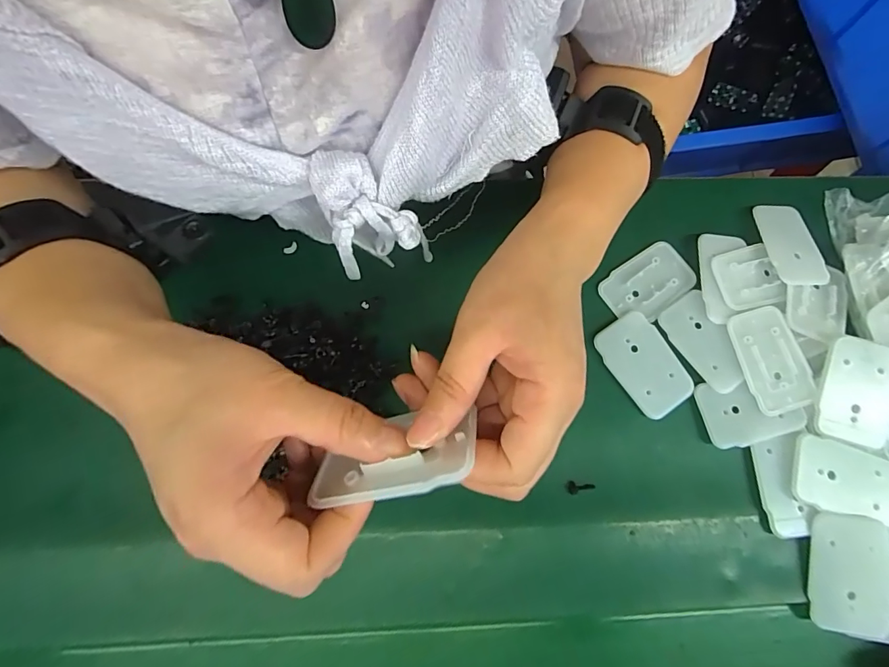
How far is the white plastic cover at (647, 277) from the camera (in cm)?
33.6
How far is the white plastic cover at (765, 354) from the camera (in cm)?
30.9
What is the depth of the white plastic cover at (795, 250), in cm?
33.8
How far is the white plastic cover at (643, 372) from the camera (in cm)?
31.4
